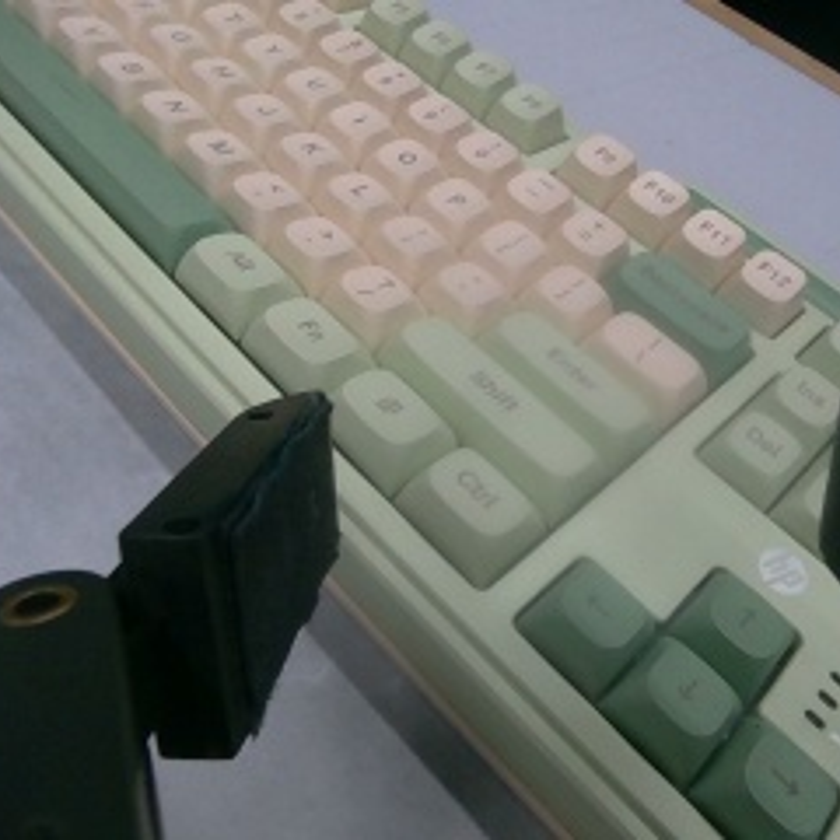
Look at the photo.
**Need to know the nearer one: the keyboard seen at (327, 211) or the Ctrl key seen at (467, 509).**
Ctrl key

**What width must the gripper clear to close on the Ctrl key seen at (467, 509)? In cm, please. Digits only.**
2.2

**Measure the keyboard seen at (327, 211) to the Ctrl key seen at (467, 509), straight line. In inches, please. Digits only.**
3.4

